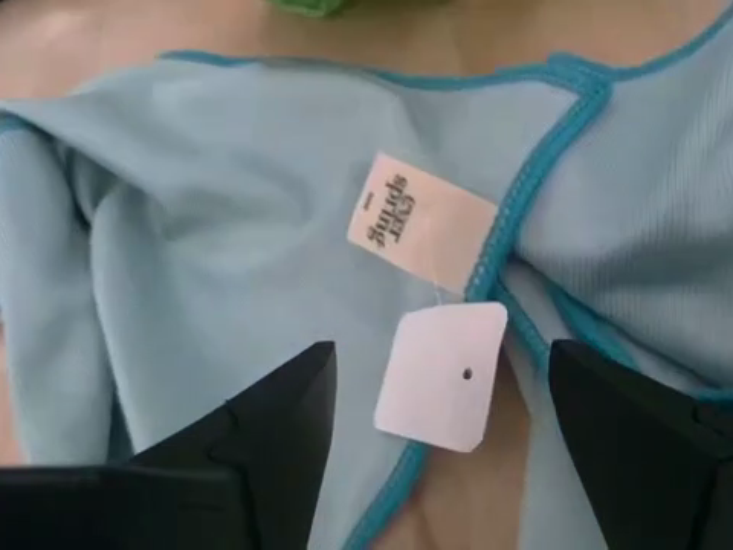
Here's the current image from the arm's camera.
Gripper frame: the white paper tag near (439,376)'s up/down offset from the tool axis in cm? down: 1.0
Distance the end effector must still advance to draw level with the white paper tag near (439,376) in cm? 1.2
